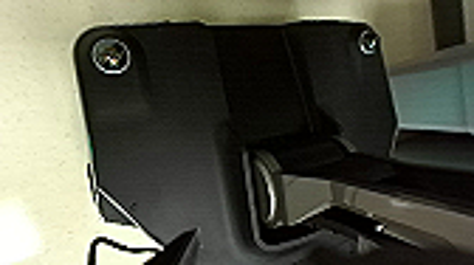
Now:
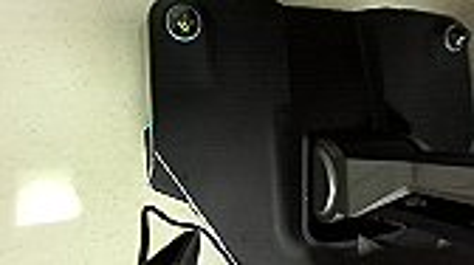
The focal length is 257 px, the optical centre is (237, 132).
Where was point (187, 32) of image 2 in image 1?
[116, 66]
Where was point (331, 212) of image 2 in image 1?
[274, 220]
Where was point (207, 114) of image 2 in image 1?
[148, 141]
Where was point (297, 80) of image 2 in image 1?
[234, 95]
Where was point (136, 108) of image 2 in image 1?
[81, 137]
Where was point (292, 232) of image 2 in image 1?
[244, 239]
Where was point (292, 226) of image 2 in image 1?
[243, 236]
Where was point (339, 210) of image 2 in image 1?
[281, 218]
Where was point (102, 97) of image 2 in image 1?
[41, 130]
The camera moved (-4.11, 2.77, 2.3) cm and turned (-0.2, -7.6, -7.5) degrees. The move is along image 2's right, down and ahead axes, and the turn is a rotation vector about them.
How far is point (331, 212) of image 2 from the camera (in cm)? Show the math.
Match in image 1: (274, 220)
Lens distortion: small
Without the rotation = (274, 220) rotated by (0.2, 7.6, 7.5) degrees = (297, 228)
Shift in x = 297 - 331 = -34 px
Pixels from centre = 297 - 237 = 60 px
Depth = (focal length × move right - pixels from centre × move ahead) / shift = (257 × (-4.11) - 60 × 2.3) / (-34) = (-1056.27 - 138) / (-34) = -1194.27 / (-34) = 35.1 cm
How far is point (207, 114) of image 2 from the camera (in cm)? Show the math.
Match in image 1: (148, 141)
Lens distortion: small
Without the rotation = (148, 141) rotated by (0.2, 7.6, 7.5) degrees = (184, 131)
Shift in x = 184 - 207 = -23 px
Pixels from centre = 184 - 237 = -53 px
Depth = (focal length × move right - pixels from centre × move ahead) / shift = (257 × (-4.11) - (-53) × 2.3) / (-23) = (-1056.27 - (-121.9)) / (-23) = -934.37 / (-23) = 40.6 cm
